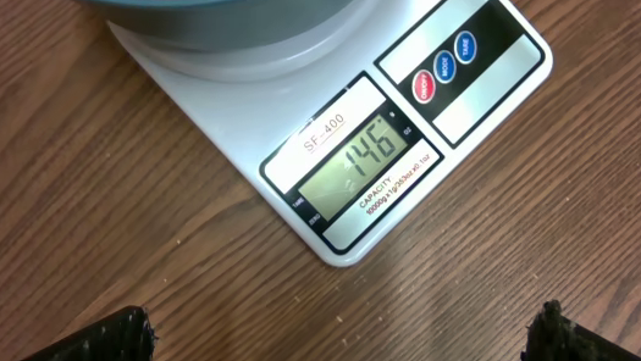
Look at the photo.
Q: Please report the distance between the lens and point (441,299).
A: Looks like 18.6 centimeters.
Q: Check whether the distance from the camera to point (586,165) exceeds 10 centimeters.
A: yes
Q: Depth-wise, how much farther is point (57,29) than point (274,68)?
A: Roughly 4.5 centimeters farther from the camera.
Q: How far off is point (488,203) from whoever took this picture?
A: Roughly 19.2 centimeters from the viewpoint.
Q: For this image, is point (486,176) less than 30 centimeters away from the camera?
A: yes
Q: Looking at this photo, what's the depth of point (235,156)?
A: Roughly 18.0 centimeters from the viewpoint.
